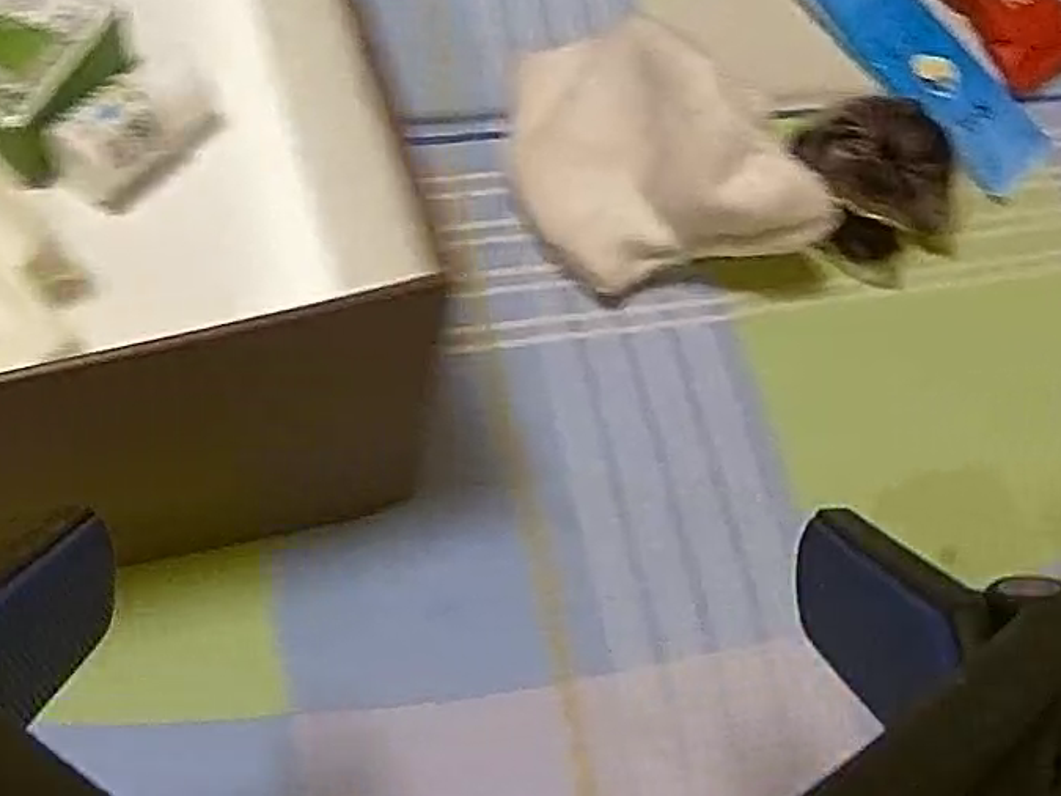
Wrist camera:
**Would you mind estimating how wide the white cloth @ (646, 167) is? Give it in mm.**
79 mm.

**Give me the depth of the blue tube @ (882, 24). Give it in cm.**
41.3 cm.

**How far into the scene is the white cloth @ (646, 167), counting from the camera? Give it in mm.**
340 mm.

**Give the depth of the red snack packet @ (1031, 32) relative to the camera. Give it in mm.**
417 mm.

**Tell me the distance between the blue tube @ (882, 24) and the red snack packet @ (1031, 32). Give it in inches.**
2.6 in.

